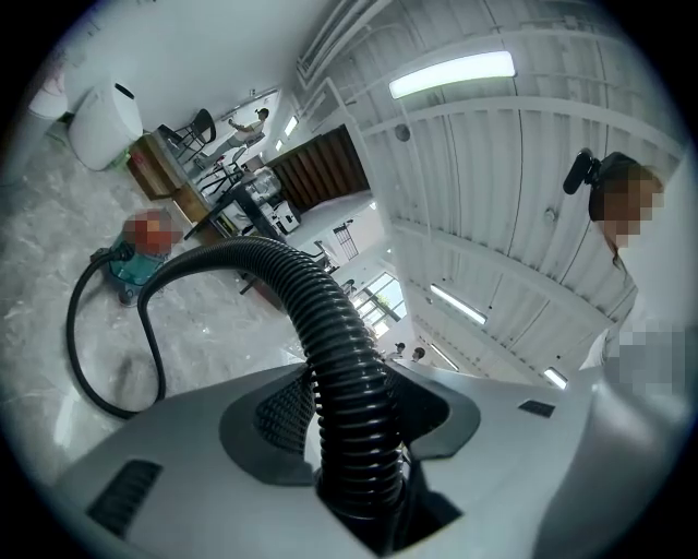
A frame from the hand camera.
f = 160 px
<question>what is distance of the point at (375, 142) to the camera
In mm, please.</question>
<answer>2145</answer>
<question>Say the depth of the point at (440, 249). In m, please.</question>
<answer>2.640</answer>
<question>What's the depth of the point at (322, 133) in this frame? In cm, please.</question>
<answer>263.8</answer>
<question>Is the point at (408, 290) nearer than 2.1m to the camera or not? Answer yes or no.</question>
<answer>No.</answer>
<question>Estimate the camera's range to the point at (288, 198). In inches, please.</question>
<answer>146.9</answer>
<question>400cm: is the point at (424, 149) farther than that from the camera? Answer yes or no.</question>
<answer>No.</answer>
